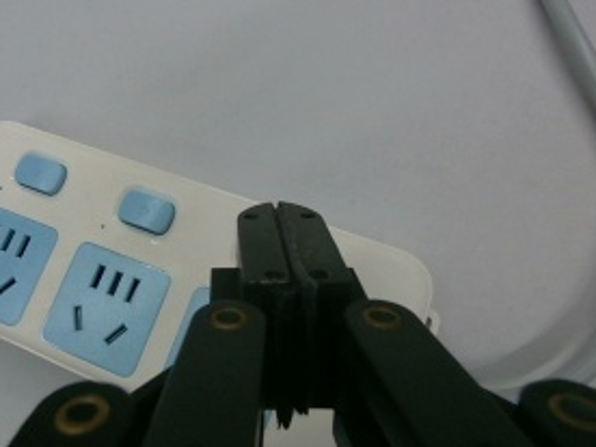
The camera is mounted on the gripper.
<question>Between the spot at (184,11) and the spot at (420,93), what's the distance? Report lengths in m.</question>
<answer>Just about 0.110 m.</answer>
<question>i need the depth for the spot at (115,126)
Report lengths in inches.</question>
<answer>Around 7.5 in.</answer>
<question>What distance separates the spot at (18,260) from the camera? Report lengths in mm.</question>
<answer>That's 146 mm.</answer>
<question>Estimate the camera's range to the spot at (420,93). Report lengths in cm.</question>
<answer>Depth: 19.5 cm.</answer>
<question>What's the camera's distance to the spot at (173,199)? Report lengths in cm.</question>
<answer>Somewhere near 15.2 cm.</answer>
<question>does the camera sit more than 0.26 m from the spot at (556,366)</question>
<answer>no</answer>
